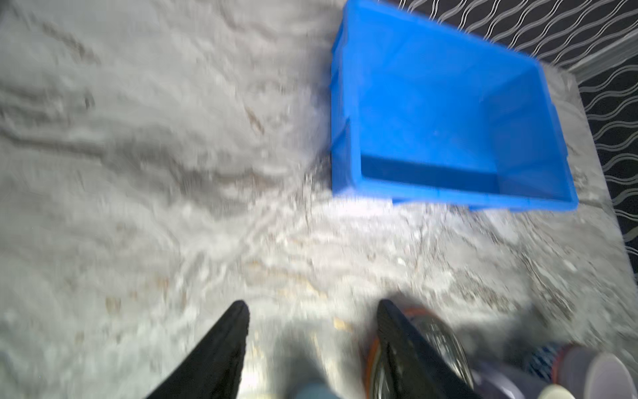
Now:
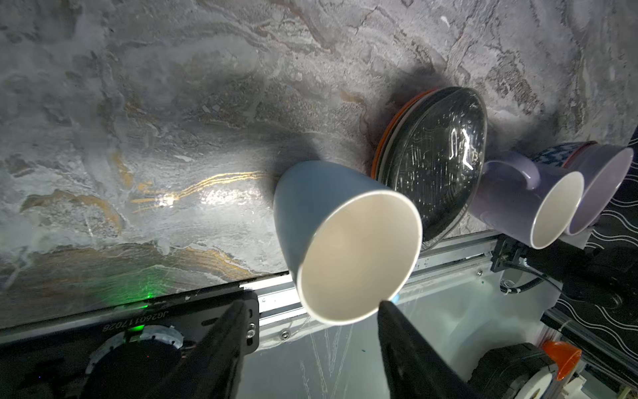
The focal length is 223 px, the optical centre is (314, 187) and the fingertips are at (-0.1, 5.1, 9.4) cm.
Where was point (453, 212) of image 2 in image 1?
out of view
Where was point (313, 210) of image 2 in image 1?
out of view
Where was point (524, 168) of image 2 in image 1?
[504, 383]
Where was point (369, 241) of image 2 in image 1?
out of view
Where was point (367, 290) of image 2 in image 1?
out of view
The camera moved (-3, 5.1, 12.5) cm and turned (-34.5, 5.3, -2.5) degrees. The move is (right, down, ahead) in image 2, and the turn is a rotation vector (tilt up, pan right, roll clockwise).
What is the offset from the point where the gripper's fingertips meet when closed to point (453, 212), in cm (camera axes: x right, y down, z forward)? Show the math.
In image 1: out of view, so can't triangulate
Estimated depth ≈ 27.1 cm
Right of the camera ≈ 17.0 cm
Down from the camera ≈ 2.9 cm
Offset = (right, down, depth) - fingertips = (17.0, 2.9, 27.1) - (-0.1, 5.1, 9.4) = (17.1, -2.2, 17.7) cm
Between the fingers? no
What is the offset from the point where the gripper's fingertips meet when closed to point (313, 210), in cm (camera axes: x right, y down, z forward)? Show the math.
In image 1: out of view, so can't triangulate
Estimated depth ≈ 11.8 cm
Right of the camera = (x - centre x) × depth / focal length = (313 - 314) × 11.8 / 223 = -0.1 cm
Down from the camera = (y - centre y) × depth / focal length = (210 - 187) × 11.8 / 223 = 1.2 cm
Offset = (right, down, depth) - fingertips = (-0.1, 1.2, 11.8) - (-0.1, 5.1, 9.4) = (0.0, -3.9, 2.4) cm
Between the fingers? no
